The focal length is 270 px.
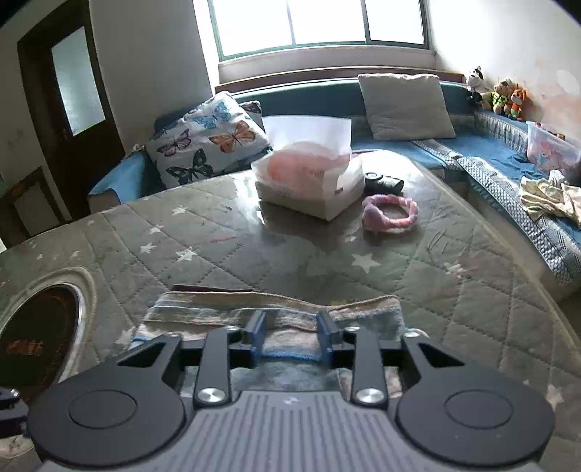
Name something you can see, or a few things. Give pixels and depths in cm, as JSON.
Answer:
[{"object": "folded garment", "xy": [276, 309], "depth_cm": 18.0}, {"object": "cushioned bench", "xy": [490, 159], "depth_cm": 111.0}]

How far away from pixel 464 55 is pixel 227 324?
8.473ft

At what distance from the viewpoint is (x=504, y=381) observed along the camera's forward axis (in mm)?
49

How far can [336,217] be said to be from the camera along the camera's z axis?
12.24 inches

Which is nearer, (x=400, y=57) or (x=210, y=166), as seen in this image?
(x=210, y=166)

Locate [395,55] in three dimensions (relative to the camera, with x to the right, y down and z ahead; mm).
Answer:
(963, -1797, 1858)

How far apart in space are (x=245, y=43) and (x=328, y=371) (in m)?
2.633

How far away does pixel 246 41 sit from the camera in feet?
6.121

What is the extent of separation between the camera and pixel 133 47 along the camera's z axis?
1.220m

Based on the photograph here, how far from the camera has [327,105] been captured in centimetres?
152.5

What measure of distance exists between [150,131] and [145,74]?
0.440 m

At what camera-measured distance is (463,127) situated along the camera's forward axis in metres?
1.528

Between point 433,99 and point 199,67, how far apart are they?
155.8 centimetres

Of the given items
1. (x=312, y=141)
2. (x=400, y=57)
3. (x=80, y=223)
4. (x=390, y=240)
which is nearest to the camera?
(x=390, y=240)

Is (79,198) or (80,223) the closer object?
(80,223)

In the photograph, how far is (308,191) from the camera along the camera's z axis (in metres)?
0.295

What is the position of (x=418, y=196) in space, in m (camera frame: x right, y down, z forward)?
(0.168, -0.072, 0.324)

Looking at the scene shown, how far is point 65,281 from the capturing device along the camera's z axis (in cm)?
30.2
